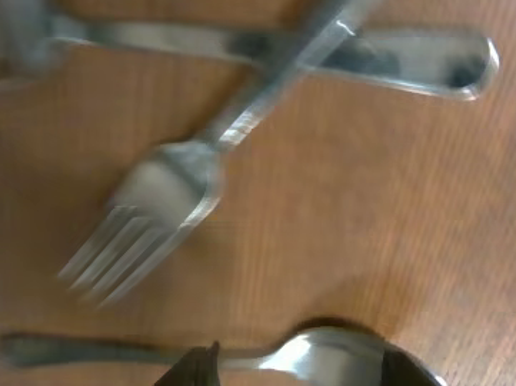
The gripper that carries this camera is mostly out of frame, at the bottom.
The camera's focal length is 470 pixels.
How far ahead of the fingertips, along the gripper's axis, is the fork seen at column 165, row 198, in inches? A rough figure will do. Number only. 4
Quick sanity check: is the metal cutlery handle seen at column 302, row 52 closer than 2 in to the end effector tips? no
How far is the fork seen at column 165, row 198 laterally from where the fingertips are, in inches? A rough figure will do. left 2
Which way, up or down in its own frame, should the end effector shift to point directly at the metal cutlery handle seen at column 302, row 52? up
